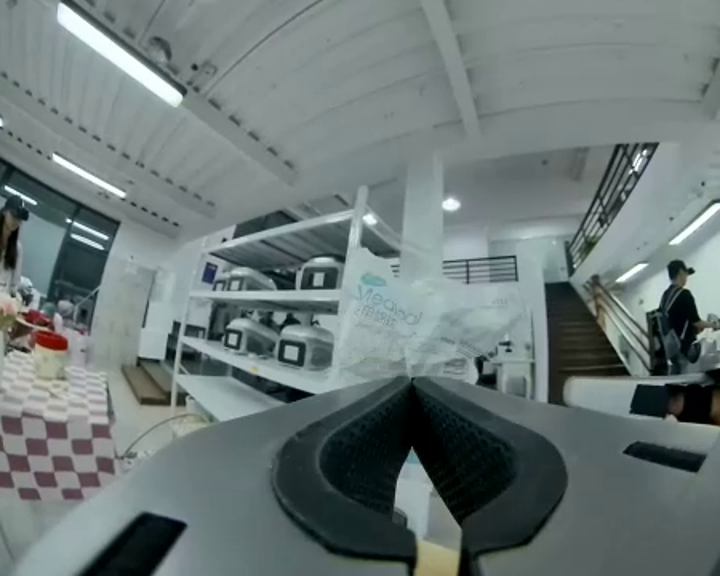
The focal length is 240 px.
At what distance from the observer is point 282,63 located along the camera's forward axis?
49.76 inches

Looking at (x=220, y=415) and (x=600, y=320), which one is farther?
(x=600, y=320)

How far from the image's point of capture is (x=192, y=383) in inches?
78.53

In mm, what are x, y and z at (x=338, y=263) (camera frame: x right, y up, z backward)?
(-122, 137, -1361)

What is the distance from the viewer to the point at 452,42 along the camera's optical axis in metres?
0.839

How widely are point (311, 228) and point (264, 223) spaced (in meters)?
5.221

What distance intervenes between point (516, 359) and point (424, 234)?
266.8 centimetres

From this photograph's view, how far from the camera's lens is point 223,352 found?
1.609 m

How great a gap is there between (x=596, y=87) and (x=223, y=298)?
312.7 centimetres

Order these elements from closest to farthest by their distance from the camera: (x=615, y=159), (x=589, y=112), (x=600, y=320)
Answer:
(x=589, y=112)
(x=615, y=159)
(x=600, y=320)

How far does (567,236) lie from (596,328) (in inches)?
149.99

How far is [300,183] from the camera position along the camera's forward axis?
2.445 m

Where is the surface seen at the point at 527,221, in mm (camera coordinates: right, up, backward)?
(5163, 2012, -6213)

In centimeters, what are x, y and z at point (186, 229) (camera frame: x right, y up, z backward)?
(-338.1, 102.7, -423.9)

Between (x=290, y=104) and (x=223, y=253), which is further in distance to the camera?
(x=223, y=253)

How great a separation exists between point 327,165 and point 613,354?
16.050 ft

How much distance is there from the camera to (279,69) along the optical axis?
1.314m

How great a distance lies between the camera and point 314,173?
7.715 feet

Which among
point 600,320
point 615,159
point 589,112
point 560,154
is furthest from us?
point 560,154

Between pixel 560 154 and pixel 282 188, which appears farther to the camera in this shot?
pixel 560 154

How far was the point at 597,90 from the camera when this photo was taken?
2.746 feet

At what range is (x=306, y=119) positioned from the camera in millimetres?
1762

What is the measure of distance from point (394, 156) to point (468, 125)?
0.654 metres
